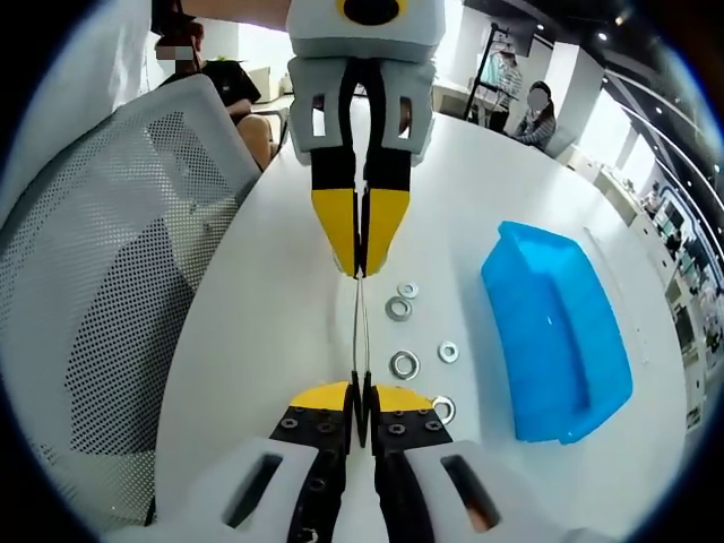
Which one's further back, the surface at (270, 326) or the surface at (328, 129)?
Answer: The surface at (270, 326)
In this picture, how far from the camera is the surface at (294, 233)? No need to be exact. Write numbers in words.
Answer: Twenty centimetres
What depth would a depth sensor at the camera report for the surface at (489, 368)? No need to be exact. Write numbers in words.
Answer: Fourteen centimetres
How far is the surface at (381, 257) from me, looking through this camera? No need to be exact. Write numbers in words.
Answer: Twelve centimetres
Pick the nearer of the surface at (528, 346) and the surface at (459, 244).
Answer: The surface at (528, 346)
